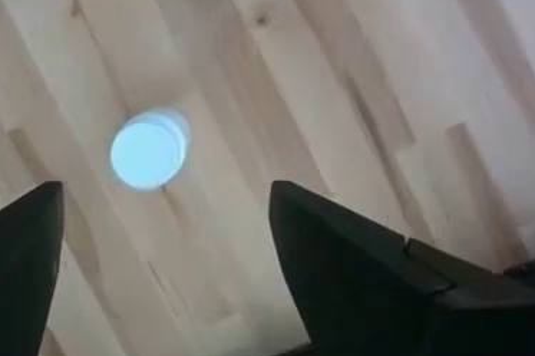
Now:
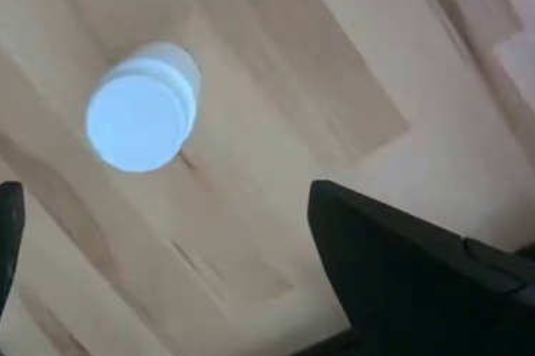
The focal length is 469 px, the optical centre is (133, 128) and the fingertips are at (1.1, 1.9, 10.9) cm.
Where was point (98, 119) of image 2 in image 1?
[121, 149]
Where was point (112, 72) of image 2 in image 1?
[132, 120]
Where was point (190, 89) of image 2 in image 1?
[183, 143]
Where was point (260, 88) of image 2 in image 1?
[232, 153]
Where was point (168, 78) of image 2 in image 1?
[173, 130]
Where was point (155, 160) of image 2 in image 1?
[153, 182]
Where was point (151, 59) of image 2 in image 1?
[162, 116]
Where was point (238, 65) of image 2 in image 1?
[219, 134]
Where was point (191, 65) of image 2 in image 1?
[186, 127]
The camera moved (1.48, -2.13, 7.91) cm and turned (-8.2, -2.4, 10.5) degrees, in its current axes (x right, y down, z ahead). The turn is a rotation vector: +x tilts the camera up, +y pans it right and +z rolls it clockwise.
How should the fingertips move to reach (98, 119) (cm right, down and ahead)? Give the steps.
Same point in image 1: (121, 149)
Lens distortion: small
Corrected for the turn = (121, 149) rotated by (8.2, 2.4, -10.5) degrees = (138, 82)
Shift in x = 138 - 98 = 40 px
Pixels from centre = 138 - 133 = 5 px
Depth = (focal length × move right - pixels from centre × move ahead) / shift = (469 × 1.48 - 5 × 7.91) / 40 = (694.12 - 39.55) / 40 = 654.57 / 40 = 16.4 cm
Right of the camera = (x - centre x) × depth / focal length = (98 - 133) × 16.4 / 469 = -1.2 cm
Down from the camera = (y - centre y) × depth / focal length = (119 - 128) × 16.4 / 469 = -0.3 cm
Offset = (right, down, depth) - fingertips = (-1.2, -0.3, 16.4) - (1.1, 1.9, 10.9) = (-2.3, -2.2, 5.5) cm
Would the fingertips close on that exact spot? no
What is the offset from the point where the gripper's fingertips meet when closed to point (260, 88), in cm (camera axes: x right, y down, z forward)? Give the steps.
Same point in image 1: (232, 153)
Lens distortion: small
Corrected for the turn = (232, 153) rotated by (8.2, 2.4, -10.5) degrees = (250, 65)
Shift in y = 65 - 88 = -23 px
Pixels from centre = 65 - 128 = -63 px
Depth = (focal length × move down - pixels from centre × move ahead) / shift = (469 × (-2.13) - (-63) × 7.91) / (-23) = (-998.97 - (-498.33)) / (-23) = -500.64 / (-23) = 21.8 cm
Right of the camera = (x - centre x) × depth / focal length = (260 - 133) × 21.8 / 469 = 5.9 cm
Down from the camera = (y - centre y) × depth / focal length = (88 - 128) × 21.8 / 469 = -1.9 cm
Offset = (right, down, depth) - fingertips = (5.9, -1.9, 21.8) - (1.1, 1.9, 10.9) = (4.8, -3.8, 10.9) cm
Would the fingertips close on that exact spot? no
